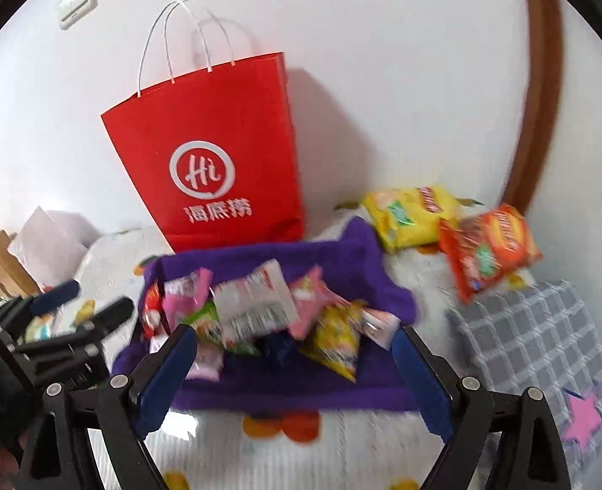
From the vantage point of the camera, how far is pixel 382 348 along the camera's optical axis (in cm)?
26.6

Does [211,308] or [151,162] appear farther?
[151,162]

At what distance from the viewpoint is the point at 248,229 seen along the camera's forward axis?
0.37 meters

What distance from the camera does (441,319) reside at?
0.949 ft

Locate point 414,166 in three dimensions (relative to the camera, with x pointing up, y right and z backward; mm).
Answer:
(146, 210, -433)

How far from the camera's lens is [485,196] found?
0.48 meters

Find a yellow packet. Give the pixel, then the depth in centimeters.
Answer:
(336, 340), 23.8 centimeters

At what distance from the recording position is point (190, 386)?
23.6 cm

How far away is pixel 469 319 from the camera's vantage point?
9.90 inches

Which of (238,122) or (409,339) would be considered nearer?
(409,339)

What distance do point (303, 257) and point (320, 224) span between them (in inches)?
3.99

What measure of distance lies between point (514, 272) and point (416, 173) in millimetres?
253

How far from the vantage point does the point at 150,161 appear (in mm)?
276

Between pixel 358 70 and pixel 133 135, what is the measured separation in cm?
32.2

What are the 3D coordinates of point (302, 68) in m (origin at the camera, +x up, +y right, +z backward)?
(0.258, 0.004, -0.314)

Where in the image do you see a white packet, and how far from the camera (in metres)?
(257, 307), 0.238 metres

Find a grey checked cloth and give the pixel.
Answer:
(543,340)

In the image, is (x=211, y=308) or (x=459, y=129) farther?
(x=459, y=129)

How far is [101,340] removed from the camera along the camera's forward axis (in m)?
0.11

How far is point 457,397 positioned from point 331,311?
0.18 m
